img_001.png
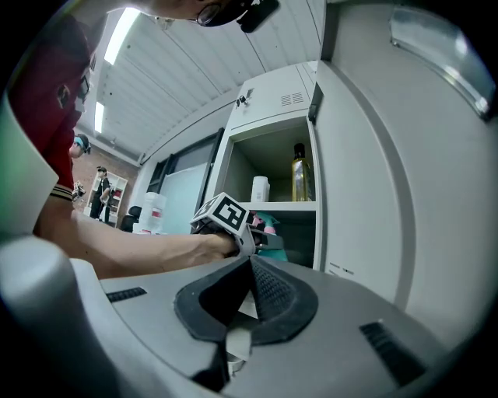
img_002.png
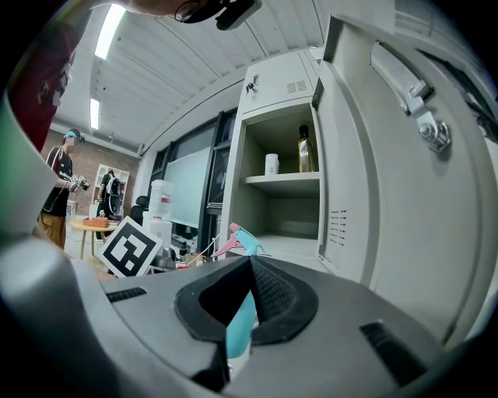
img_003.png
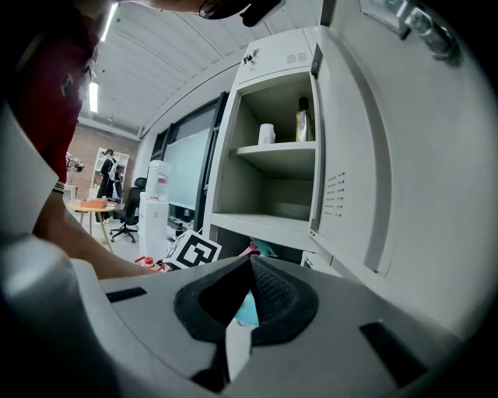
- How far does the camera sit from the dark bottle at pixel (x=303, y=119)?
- The dark bottle at pixel (x=303, y=119) sits about 299 mm away.
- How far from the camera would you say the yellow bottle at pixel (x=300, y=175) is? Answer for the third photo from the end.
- Looks like 305 mm.
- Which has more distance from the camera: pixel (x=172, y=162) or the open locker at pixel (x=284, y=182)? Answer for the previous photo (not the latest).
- Pixel (x=172, y=162) lies farther out.
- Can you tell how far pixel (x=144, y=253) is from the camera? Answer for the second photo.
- 96 mm or so.
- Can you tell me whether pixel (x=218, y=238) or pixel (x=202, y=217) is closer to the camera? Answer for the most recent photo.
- Pixel (x=218, y=238).
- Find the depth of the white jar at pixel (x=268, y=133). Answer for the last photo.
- It's about 329 mm away.
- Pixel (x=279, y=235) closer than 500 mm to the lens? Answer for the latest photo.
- yes
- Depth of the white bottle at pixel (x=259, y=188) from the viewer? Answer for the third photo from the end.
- The camera is 326 mm from the white bottle at pixel (x=259, y=188).
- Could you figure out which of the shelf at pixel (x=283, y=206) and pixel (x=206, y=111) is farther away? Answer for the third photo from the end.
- Pixel (x=206, y=111) is the more distant one.
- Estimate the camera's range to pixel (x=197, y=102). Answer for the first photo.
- About 1559 mm from the camera.
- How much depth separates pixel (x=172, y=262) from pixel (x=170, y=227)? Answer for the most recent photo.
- 1656 mm, approximately.
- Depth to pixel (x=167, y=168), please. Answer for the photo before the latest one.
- It's roughly 2391 mm from the lens.
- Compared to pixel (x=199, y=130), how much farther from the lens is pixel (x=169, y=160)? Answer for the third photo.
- About 385 mm.
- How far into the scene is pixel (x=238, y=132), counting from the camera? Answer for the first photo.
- Close to 349 mm.
